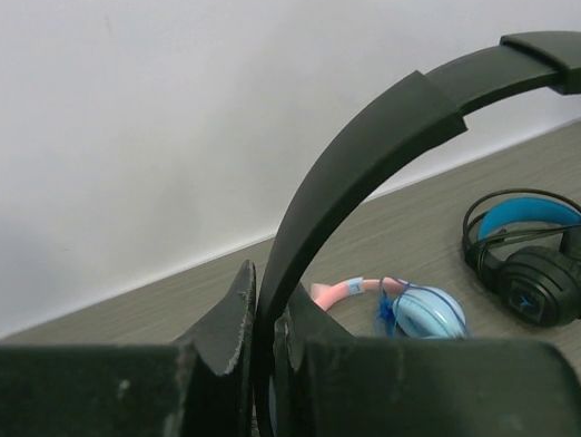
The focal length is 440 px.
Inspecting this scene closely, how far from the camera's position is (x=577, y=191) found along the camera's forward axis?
71.2cm

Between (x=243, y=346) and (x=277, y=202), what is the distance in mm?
623

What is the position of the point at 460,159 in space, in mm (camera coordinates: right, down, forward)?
(305, -105, 792)

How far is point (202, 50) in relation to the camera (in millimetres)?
510

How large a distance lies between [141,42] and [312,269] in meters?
0.389

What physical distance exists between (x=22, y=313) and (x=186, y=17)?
506 mm

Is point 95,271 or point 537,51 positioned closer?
point 537,51

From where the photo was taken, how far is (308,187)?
0.094m

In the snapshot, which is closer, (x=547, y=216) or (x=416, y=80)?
(x=416, y=80)

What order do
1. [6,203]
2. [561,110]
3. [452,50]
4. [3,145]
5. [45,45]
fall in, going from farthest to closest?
1. [561,110]
2. [452,50]
3. [6,203]
4. [3,145]
5. [45,45]

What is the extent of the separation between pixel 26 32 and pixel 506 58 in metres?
0.498

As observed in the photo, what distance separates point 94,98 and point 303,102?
268 millimetres

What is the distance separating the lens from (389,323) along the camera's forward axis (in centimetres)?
57.8

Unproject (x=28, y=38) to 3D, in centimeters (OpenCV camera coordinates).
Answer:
(-27.0, -18.5, 43.8)

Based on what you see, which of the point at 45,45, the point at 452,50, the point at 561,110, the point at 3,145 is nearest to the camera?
the point at 45,45

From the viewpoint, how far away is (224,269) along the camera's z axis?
0.695 meters

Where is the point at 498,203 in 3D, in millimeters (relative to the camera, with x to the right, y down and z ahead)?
(336, -24, 712)

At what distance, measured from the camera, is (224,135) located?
1.943 ft

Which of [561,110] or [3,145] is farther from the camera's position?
[561,110]

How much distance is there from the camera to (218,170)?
62.5 cm

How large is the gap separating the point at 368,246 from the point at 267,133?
0.781ft

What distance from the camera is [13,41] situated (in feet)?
1.429

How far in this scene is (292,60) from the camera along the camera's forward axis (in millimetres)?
560
